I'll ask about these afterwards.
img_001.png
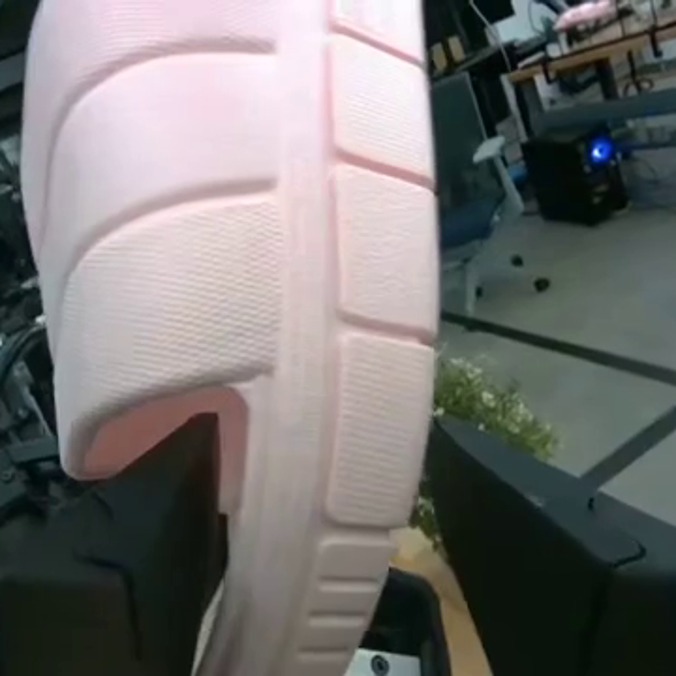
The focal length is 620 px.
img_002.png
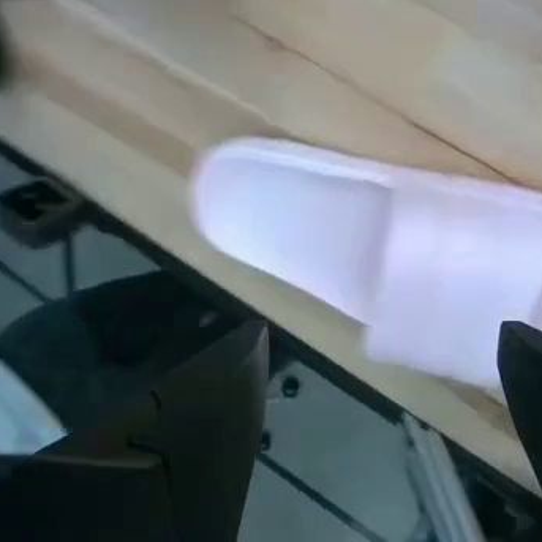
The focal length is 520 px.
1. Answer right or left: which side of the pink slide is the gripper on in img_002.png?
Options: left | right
left
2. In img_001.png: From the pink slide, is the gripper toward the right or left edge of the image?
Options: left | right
right
